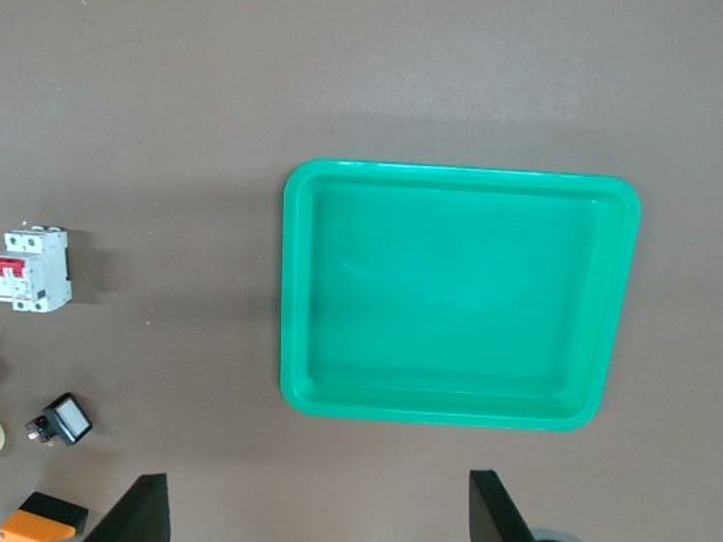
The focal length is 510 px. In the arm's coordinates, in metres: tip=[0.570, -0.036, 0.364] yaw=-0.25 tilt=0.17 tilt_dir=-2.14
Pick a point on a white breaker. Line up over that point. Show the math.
White breaker: at (28, 273)
Going straight down, the gripper lands at: (357, 256)
Gap right in the picture ≈ -0.299 m
Gap up in the picture ≈ -0.003 m
Picture right, in the arm's axes = (cos(yaw), sin(yaw)) = (cos(-0.25), sin(-0.25)) = (0.969, -0.247)
Picture up, in the arm's axes = (-sin(yaw), cos(yaw)) = (0.247, 0.969)
Move = gap right × picture right + gap up × picture up = -0.299 × (0.969, -0.247) + (-0.003) × (0.247, 0.969) = (-0.290, 0.071) m
Target = tip + move = (0.570, -0.036) + (-0.290, 0.071) = (0.280, 0.035) m
Length of the move = √((-0.290)² + 0.071²) = 0.299 m
Lined up to begin with (within 0.02 m)? 0.299 ≥ 0.02, so no
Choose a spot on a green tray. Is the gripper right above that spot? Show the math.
Green tray: at (453, 293)
Going straight down, the gripper lands at: (357, 256)
Gap right in the picture ≈ 0.099 m
Gap up in the picture ≈ -0.039 m
Picture right, in the arm's axes = (cos(yaw), sin(yaw)) = (cos(-0.25), sin(-0.25)) = (0.969, -0.247)
Picture up, in the arm's axes = (-sin(yaw), cos(yaw)) = (0.247, 0.969)
Move = gap right × picture right + gap up × picture up = 0.099 × (0.969, -0.247) + (-0.039) × (0.247, 0.969) = (0.086, -0.062) m
Target = tip + move = (0.570, -0.036) + (0.086, -0.062) = (0.656, -0.098) m
Length of the move = √(0.086² + (-0.062)²) = 0.106 m
Lined up (within 0.02 m)? 0.106 ≥ 0.02, so no
